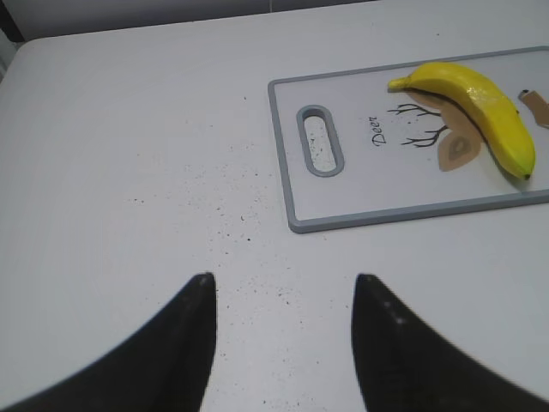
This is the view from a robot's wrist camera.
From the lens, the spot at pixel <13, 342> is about 35 cm away.
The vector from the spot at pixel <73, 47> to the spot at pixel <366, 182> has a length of 48 cm.
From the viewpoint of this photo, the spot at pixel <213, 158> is 46 cm away.
